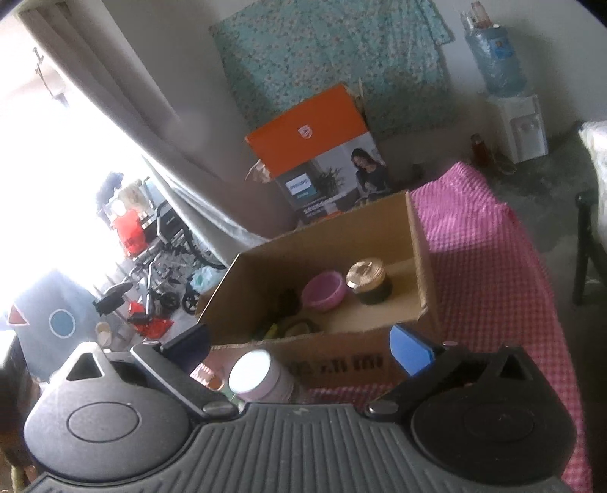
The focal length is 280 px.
**So how far is the wheelchair at (163,265) from the pink checked cloth at (489,265) in cm?**
165.9 centimetres

**So how far is the white-lidded tub at (252,374) from the orange printed carton at (319,151) in cm?**
88.2 centimetres

**So how far is the pink bowl at (324,290) from the gold-lidded dark jar at (369,278) in cm?**
9.3 centimetres

**So how far is the spot at (269,262) from the open cardboard box at (417,242) in cm?**
26.5 centimetres

**So how far is the spot at (228,98) from the spot at (277,385) in cm?**
165.2 centimetres

**So how far is the spot at (509,126) from the spot at (332,229) in cm?**
125.9 centimetres

